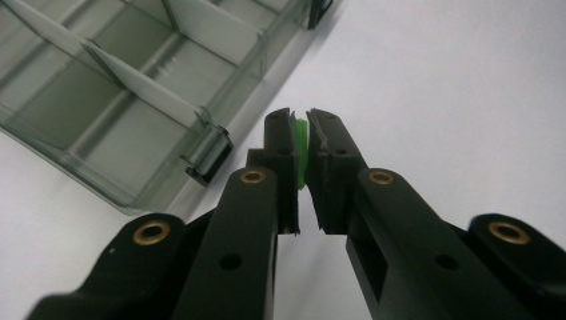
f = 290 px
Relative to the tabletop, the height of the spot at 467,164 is 0.0 centimeters.
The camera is 15.7 centimeters above the tabletop.
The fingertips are 5.5 centimeters off the tabletop.
